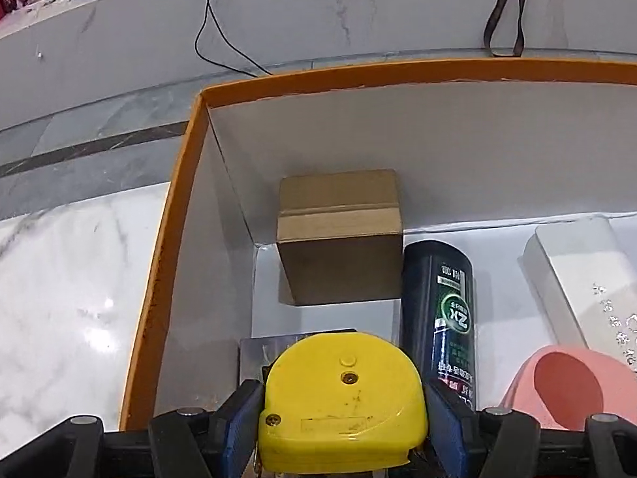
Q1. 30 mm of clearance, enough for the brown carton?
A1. no

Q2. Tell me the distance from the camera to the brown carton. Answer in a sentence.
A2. The distance from the camera to the brown carton comes out to 220 mm.

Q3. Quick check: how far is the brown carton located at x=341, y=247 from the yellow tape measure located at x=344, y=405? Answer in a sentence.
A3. The real-world distance between the brown carton located at x=341, y=247 and the yellow tape measure located at x=344, y=405 is approximately 98 mm.

